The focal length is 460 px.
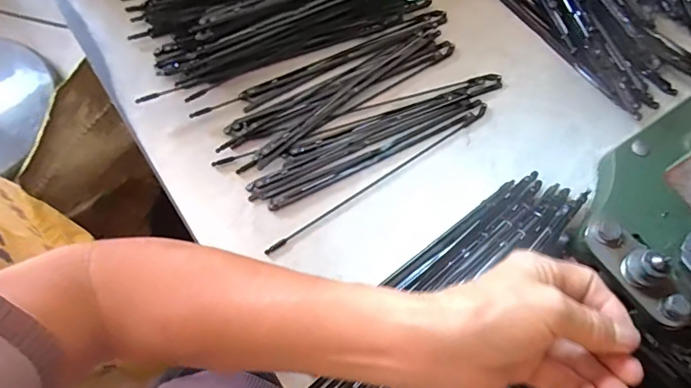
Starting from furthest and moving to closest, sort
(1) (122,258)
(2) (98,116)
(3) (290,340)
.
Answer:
(2) (98,116)
(1) (122,258)
(3) (290,340)

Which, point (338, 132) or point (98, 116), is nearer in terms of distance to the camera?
point (338, 132)

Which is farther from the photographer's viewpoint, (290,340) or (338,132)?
(338,132)

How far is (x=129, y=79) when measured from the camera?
1.291 ft

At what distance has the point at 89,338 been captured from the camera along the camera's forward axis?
23.9 centimetres

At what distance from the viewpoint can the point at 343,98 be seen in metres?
0.374

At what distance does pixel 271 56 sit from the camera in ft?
1.254

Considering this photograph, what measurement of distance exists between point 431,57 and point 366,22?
2.48 inches

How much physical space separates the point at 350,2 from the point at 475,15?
0.358 feet

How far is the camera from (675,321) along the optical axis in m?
0.270

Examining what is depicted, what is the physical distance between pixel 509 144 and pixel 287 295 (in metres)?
0.221

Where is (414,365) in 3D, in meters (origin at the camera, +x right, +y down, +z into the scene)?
(0.032, 0.081, 0.211)

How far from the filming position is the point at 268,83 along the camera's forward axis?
1.249 ft

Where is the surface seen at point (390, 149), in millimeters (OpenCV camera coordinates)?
(36, -34, 361)

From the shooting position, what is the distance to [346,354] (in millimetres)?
221

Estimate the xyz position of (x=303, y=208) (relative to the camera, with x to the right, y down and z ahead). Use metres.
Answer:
(-0.030, 0.011, 0.345)

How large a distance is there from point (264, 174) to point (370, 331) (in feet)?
0.572

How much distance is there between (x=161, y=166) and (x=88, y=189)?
0.188 m

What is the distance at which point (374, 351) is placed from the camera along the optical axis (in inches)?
8.47

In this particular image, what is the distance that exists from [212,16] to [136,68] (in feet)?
0.253

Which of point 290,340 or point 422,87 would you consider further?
point 422,87

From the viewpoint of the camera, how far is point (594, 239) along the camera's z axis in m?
0.291

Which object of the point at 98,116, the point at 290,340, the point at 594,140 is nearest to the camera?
the point at 290,340
